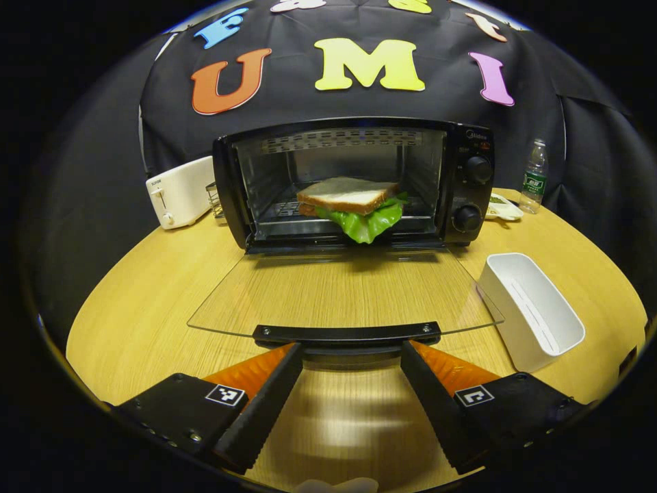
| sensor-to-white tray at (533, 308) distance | 6 in. |
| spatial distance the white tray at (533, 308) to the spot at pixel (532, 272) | 2 in. |
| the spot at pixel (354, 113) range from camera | 20 in. |
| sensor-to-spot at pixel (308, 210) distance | 11 in. |
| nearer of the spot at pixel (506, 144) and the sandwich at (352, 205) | The sandwich at (352, 205). |
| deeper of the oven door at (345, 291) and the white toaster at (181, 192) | The white toaster. |
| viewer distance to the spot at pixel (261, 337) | 6 in. |
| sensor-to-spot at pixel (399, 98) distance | 18 in. |
